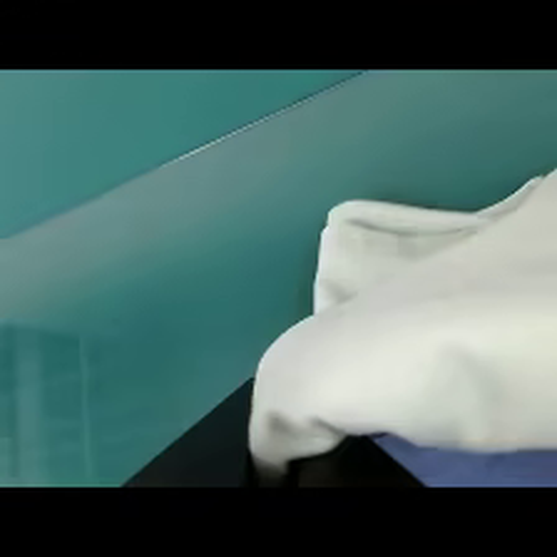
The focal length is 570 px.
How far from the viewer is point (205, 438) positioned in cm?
12.4
